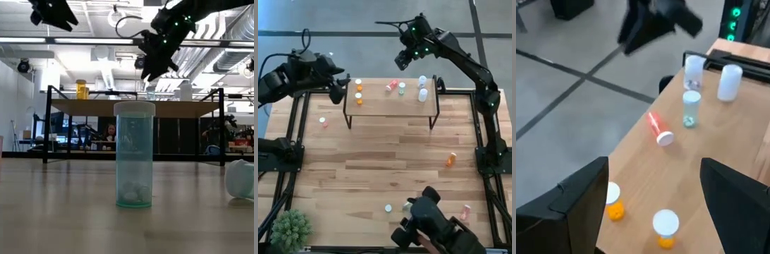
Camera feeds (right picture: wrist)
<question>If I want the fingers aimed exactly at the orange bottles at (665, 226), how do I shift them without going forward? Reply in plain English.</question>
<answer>Move 1.7 cm to the right and 11.4 cm down.</answer>
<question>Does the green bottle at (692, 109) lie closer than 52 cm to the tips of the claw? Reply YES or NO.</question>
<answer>YES.</answer>
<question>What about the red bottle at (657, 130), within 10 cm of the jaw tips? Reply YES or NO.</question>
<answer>NO.</answer>
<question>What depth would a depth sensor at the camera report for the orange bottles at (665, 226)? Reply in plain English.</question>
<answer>22.8 cm or so.</answer>
